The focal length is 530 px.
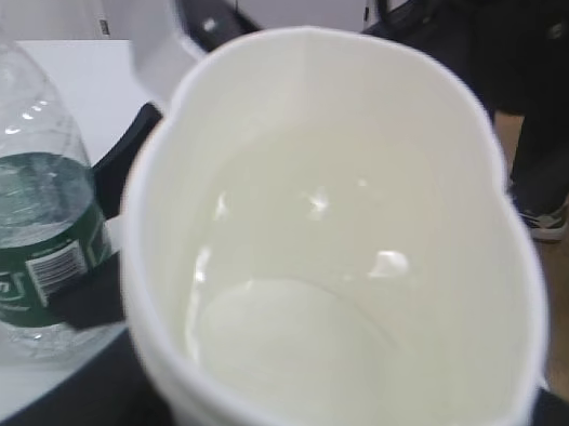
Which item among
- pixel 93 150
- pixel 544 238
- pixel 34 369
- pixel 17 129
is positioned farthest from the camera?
pixel 544 238

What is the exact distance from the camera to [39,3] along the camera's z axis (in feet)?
3.669

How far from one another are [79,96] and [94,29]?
1078 millimetres

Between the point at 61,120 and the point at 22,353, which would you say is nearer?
the point at 61,120

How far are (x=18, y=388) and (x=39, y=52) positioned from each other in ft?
1.183

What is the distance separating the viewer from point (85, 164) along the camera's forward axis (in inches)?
8.49

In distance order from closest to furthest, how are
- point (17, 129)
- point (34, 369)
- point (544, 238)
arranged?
point (17, 129) < point (34, 369) < point (544, 238)

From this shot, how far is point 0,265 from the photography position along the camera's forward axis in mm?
209

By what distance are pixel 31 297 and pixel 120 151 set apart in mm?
71

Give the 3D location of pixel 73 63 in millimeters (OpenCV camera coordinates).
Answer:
(-195, -138, 488)

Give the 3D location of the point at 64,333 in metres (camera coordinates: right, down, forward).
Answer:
(-0.103, 0.056, 0.254)

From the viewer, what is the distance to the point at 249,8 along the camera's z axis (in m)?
1.525

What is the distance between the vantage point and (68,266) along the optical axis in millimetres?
222

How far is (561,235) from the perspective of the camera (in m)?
1.375

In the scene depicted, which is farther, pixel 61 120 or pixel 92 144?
pixel 92 144

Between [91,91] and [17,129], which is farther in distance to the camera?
[91,91]

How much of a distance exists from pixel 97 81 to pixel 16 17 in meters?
0.725

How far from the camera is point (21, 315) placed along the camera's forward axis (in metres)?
0.232

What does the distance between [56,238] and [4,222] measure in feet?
0.065

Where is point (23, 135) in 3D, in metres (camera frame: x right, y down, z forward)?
(-0.091, -0.027, 0.187)

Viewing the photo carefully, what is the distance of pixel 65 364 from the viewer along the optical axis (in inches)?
10.23

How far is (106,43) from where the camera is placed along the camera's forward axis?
522 millimetres
